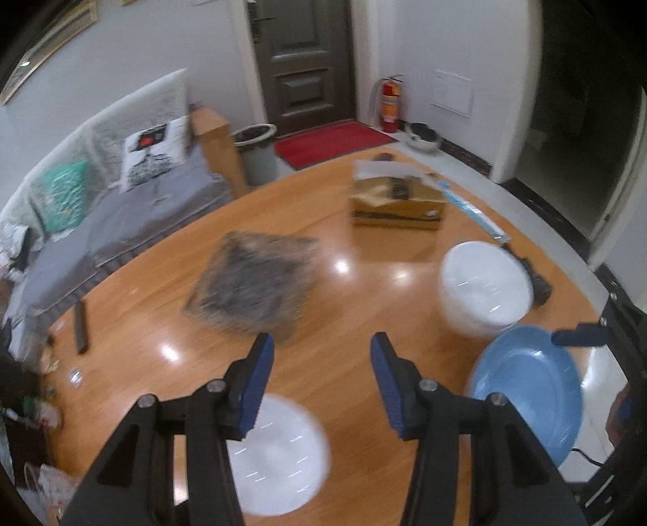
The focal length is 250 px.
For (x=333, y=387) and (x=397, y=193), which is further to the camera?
(x=397, y=193)

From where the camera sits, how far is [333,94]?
168.4 centimetres

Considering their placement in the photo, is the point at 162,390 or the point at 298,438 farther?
the point at 162,390

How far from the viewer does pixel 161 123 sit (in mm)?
939

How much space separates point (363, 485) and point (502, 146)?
1.71 m

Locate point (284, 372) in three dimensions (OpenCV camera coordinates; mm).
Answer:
(-46, 117, 274)

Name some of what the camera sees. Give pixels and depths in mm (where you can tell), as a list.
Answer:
- gold tissue box (398,202): 357 mm
- white bowl (483,289)
- blue plate (530,389)
- packaged toothbrush (473,211): 413 mm
- sofa (101,194)
- round wooden table (356,283): 342 mm

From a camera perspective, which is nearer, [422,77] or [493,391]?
[493,391]

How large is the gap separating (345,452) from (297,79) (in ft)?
6.86

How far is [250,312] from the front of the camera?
1.045ft

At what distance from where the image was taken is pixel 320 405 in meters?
0.25

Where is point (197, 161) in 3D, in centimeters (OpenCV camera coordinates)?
(-56.0, -50.1, 91.8)

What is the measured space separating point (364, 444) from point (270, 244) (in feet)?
0.95

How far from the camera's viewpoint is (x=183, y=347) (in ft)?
0.98

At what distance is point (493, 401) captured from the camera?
63 mm

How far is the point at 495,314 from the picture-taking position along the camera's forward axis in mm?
217

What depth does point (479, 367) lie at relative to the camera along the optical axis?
21.5 cm

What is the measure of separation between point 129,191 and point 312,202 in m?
1.04
